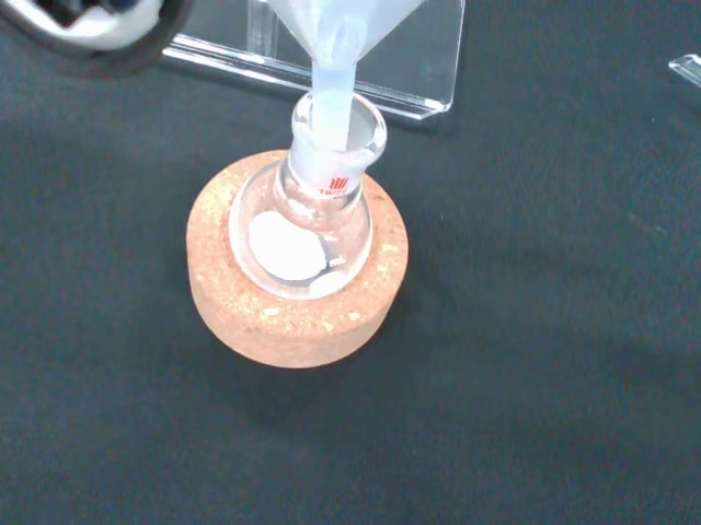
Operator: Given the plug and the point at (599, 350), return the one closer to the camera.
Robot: I don't see any plug in this image.
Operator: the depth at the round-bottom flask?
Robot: 21.2 cm
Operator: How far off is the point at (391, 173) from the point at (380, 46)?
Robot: 7.8 cm
